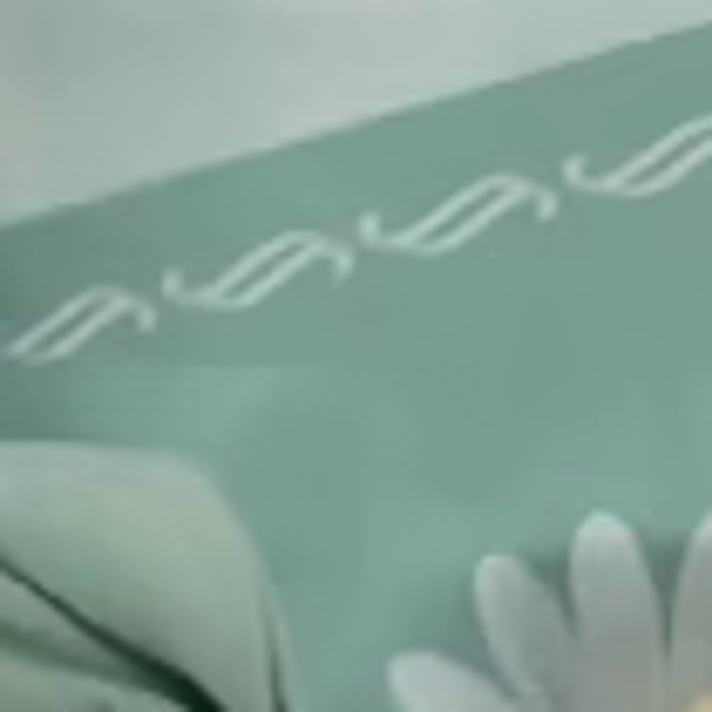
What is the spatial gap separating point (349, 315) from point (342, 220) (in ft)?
0.056

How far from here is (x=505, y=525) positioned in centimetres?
28.7

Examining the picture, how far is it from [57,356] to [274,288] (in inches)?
1.67

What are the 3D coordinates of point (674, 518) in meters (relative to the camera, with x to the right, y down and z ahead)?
(0.058, 0.030, 0.287)

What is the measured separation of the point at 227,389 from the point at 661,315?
80 millimetres

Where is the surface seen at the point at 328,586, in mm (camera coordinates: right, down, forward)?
(-5, 43, 287)

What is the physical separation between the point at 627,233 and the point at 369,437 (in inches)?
2.31

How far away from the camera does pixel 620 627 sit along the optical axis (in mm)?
286

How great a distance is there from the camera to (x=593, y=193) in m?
0.287

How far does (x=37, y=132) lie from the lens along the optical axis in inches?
11.50

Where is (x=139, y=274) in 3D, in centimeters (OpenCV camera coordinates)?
(-4.0, -1.5, 29.0)

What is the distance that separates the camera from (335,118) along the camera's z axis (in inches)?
11.42

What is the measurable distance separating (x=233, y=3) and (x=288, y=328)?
0.194 feet

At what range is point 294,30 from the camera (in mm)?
291

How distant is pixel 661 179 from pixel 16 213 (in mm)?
117

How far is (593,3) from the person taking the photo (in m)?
0.288

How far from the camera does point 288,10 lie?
0.954 feet

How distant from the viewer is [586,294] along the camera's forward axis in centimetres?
28.7
